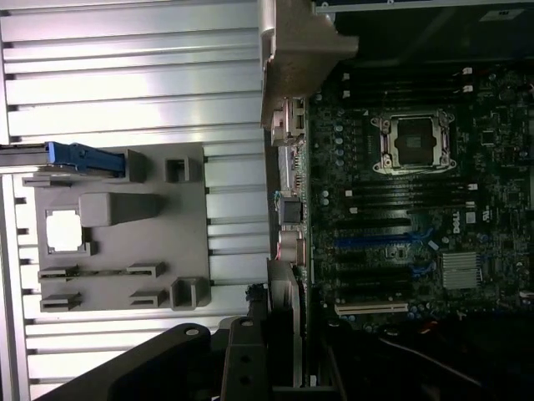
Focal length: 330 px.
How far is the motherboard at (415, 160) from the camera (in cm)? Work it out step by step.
Physical span ≈ 30.3 cm
Edge pixels: (415, 68), (415, 318)
Span in pixels = 318 − 68 = 250 px
Depth = focal length × physical span ÷ span in pixels = 330 × 30.3 ÷ 250 = 40.0 cm
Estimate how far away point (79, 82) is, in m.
0.420
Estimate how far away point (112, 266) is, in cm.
41.9
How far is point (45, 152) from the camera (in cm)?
26.7
